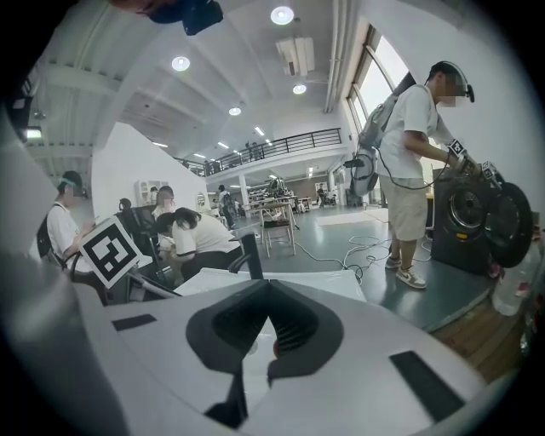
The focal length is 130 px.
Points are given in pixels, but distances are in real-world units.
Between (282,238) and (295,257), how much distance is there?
797 mm

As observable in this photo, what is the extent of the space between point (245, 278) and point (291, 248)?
1.431 m

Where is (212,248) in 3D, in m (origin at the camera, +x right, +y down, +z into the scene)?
(-0.449, 0.242, 0.912)

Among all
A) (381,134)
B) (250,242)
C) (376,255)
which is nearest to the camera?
(250,242)

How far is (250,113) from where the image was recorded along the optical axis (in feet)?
15.556

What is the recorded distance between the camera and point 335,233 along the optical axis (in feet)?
6.791

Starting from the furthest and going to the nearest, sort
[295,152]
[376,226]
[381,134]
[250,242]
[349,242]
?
1. [295,152]
2. [376,226]
3. [349,242]
4. [381,134]
5. [250,242]

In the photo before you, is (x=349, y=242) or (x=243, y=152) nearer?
(x=349, y=242)

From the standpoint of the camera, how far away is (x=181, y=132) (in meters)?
4.873

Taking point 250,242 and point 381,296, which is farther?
point 381,296

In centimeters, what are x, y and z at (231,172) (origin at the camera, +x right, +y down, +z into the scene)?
(-193.4, -209.7, 582.0)

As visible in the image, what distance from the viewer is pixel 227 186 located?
6.119 m

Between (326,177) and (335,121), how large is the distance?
2.535 m

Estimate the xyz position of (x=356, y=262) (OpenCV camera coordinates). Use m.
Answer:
(0.858, 0.471, 1.131)

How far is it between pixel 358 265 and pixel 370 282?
0.898ft

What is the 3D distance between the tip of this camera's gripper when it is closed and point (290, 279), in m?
0.320

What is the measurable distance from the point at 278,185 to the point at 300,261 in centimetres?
141.5

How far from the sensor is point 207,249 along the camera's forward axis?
896mm

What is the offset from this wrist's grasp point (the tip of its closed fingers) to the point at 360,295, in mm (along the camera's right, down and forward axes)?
(229, 144, 149)

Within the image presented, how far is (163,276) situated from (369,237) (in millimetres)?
2929

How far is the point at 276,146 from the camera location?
209.83 inches

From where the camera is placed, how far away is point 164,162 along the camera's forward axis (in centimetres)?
318.7

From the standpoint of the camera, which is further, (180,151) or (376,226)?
(180,151)

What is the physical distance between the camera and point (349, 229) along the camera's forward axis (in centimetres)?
211.2

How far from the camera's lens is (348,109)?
11.342 ft

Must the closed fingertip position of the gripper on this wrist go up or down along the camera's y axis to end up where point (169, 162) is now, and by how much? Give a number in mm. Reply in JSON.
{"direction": "up", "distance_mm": 1816}

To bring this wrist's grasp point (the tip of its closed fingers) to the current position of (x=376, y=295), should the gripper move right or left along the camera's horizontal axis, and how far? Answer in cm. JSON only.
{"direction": "right", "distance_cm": 75.0}
